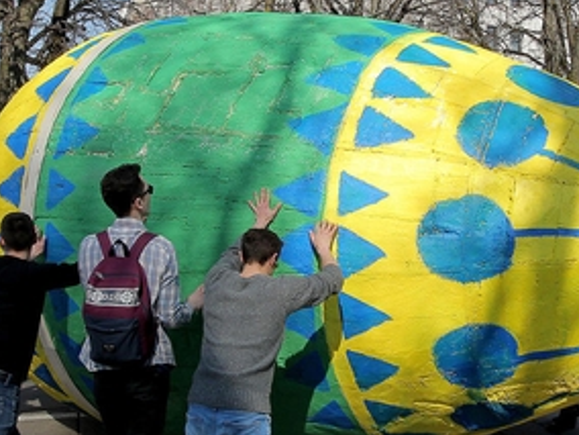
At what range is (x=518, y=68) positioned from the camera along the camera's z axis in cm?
478

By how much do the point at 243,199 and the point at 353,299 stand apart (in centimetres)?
74

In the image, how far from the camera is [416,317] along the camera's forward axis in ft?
13.6

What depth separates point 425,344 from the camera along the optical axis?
418 cm

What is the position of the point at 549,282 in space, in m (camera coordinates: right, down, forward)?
(1.23, 0.31, 4.13)

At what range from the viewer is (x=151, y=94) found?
16.1 feet

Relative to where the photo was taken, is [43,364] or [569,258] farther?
[43,364]

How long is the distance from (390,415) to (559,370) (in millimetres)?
863

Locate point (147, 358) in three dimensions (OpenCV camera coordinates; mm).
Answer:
(-632, 631, 4038)

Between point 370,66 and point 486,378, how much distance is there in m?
1.70

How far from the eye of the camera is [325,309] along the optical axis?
425 centimetres

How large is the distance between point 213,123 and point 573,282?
197cm

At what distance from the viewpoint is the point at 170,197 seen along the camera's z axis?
454cm

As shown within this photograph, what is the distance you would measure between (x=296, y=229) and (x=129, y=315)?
0.86 metres

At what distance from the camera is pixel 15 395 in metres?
4.35

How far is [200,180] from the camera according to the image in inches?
177

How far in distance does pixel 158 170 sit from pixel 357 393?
1513mm

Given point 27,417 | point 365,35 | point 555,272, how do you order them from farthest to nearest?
point 27,417 → point 365,35 → point 555,272

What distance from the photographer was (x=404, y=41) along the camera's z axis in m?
4.87

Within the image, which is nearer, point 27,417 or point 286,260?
point 286,260

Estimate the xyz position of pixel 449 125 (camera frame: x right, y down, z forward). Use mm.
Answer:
(791, -453, 4330)

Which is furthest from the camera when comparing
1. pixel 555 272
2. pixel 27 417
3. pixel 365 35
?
pixel 27 417
